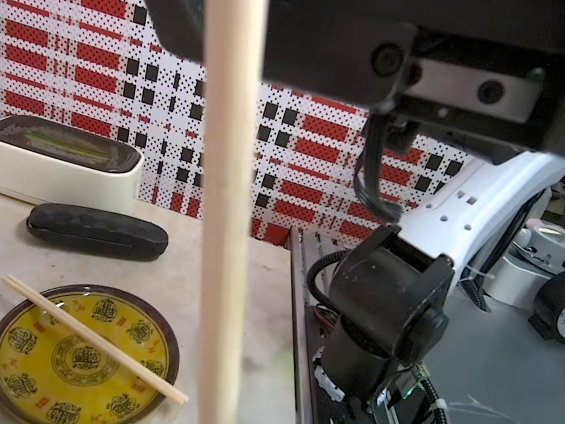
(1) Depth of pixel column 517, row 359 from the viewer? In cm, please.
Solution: 56.5 cm
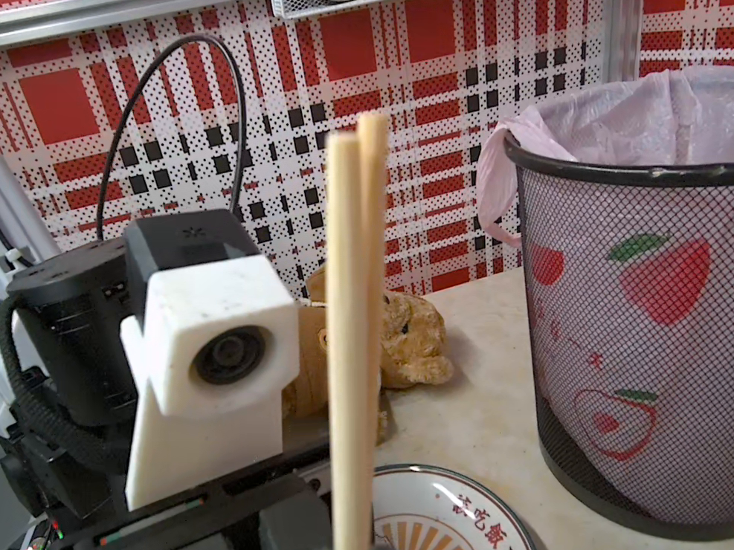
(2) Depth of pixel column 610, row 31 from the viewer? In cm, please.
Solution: 76.2 cm
